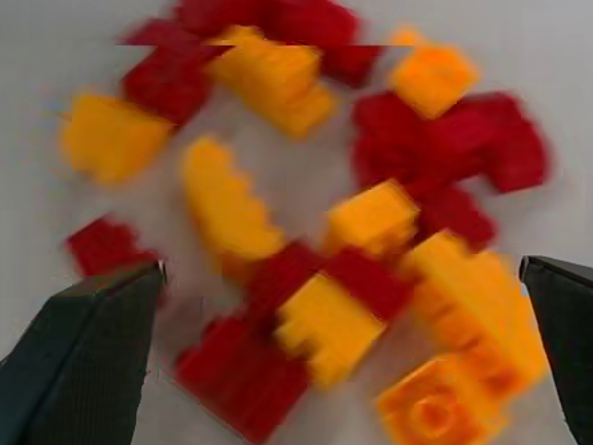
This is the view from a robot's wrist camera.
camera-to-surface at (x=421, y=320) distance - 7.5 in.
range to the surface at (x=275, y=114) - 9.0 in.
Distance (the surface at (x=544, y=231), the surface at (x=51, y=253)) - 7.7 in.
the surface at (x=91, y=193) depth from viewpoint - 8.3 in.
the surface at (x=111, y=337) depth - 3.0 in.
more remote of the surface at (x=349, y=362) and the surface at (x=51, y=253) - The surface at (x=51, y=253).
